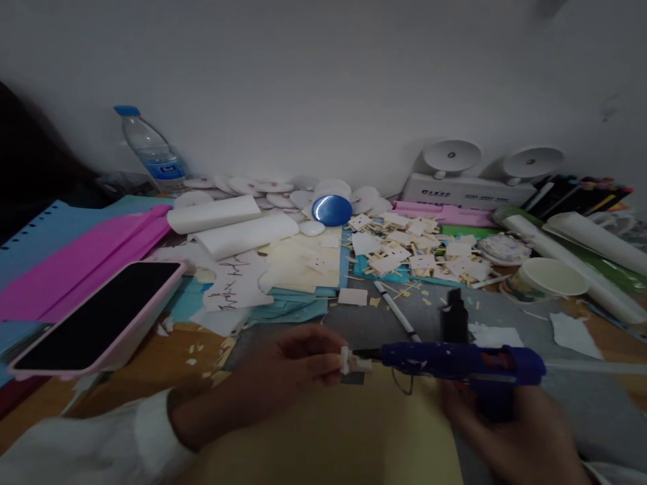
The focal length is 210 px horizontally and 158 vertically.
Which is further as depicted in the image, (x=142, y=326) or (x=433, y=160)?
(x=433, y=160)

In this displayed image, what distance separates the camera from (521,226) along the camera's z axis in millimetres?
343

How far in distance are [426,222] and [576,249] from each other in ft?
0.814

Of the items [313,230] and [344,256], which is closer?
[344,256]

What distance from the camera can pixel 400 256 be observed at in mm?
349

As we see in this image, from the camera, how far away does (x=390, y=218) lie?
0.390 meters

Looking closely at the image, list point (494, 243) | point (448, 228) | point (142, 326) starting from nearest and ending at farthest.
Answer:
point (142, 326), point (494, 243), point (448, 228)

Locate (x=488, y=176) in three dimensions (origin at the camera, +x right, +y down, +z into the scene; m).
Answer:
(0.327, -0.172, 0.398)

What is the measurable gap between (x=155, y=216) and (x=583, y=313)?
2.451 ft

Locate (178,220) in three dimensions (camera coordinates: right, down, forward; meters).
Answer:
(-0.252, -0.052, 0.396)

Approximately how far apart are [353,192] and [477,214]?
272mm

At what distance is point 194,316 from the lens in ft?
0.995

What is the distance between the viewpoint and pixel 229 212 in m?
0.412

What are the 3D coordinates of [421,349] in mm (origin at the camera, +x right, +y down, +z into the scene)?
(73, 104, 152)

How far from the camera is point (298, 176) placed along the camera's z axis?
501 millimetres

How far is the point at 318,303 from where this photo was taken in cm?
30.4

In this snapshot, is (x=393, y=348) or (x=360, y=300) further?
(x=360, y=300)

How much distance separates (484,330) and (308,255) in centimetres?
28.6

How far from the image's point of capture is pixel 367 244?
0.365 m

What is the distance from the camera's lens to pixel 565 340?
0.261m

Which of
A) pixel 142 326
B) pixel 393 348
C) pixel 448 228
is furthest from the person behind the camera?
pixel 448 228

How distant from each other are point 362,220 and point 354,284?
17.1 centimetres

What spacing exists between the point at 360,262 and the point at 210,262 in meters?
0.234
